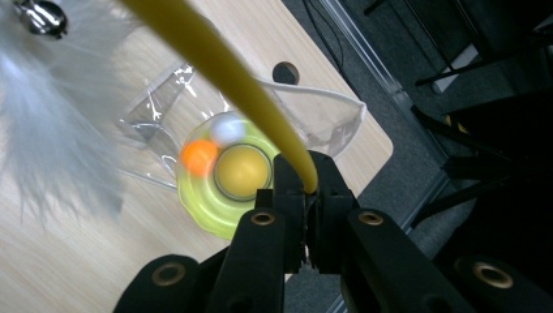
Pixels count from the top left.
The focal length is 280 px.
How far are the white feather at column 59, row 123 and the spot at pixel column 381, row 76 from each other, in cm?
roughly 129.0 cm
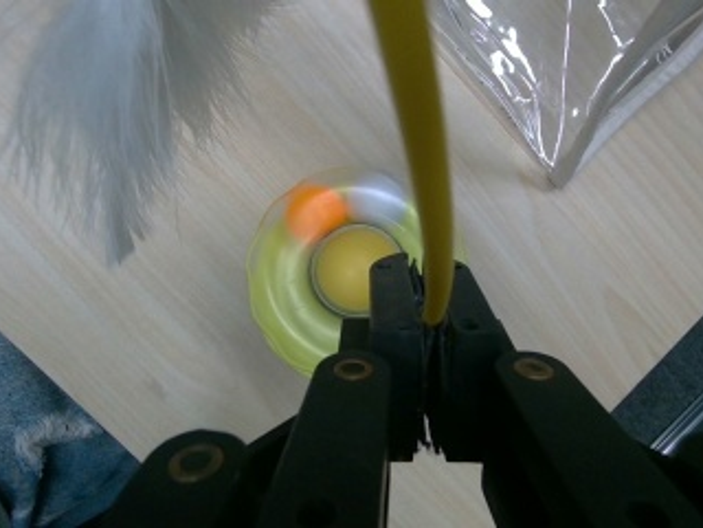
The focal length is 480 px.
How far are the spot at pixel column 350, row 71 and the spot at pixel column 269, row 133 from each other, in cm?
roughly 5.5 cm
